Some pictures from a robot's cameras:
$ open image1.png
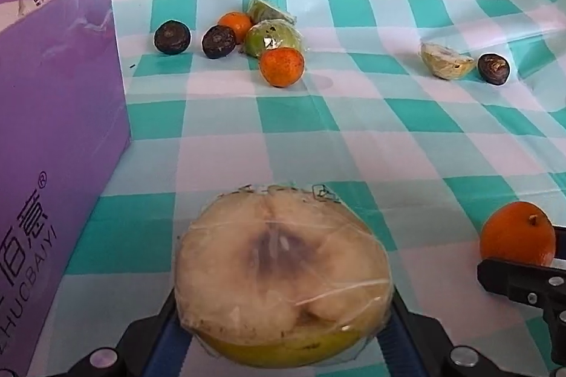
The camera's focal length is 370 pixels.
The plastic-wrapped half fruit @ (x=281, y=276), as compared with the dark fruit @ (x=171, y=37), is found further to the right in the image.
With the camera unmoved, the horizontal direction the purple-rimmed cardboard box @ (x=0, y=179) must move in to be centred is right.
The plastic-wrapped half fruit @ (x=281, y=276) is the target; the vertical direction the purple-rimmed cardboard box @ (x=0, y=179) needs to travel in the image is down.
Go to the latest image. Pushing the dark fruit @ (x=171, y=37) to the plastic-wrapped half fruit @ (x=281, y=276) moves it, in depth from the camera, closer
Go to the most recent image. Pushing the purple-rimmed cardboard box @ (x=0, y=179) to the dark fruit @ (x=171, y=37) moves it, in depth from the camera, farther
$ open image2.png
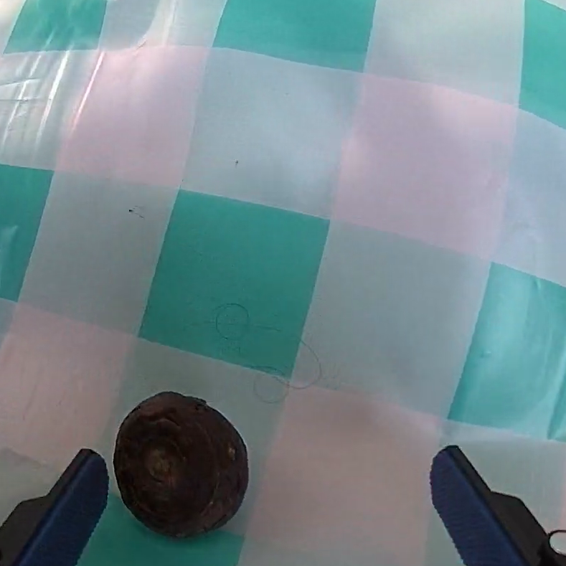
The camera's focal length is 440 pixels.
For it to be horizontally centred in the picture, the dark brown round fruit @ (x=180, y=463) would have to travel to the right.
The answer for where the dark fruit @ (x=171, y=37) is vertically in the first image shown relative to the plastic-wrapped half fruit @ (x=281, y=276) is up.
